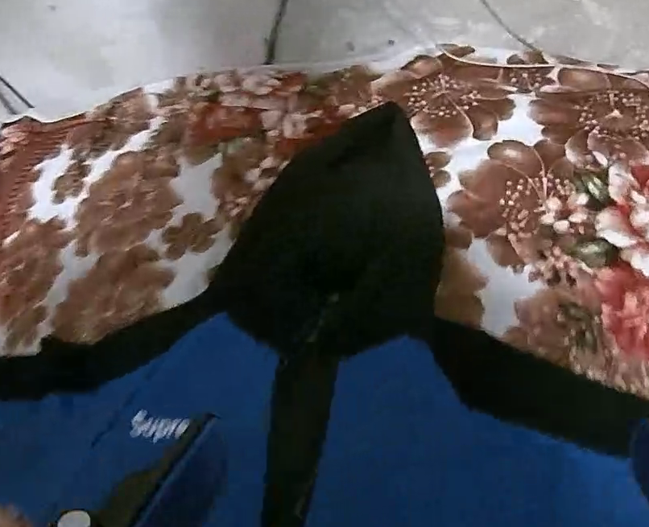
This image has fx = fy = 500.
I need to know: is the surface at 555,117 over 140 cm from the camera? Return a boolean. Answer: false
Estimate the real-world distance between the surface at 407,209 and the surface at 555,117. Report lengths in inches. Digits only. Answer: 10.2
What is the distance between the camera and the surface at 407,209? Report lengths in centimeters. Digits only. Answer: 56.9
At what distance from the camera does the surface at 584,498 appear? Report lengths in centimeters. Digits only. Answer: 35.2
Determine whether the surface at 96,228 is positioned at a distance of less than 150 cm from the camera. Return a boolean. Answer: true
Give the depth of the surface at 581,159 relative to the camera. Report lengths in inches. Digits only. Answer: 22.5
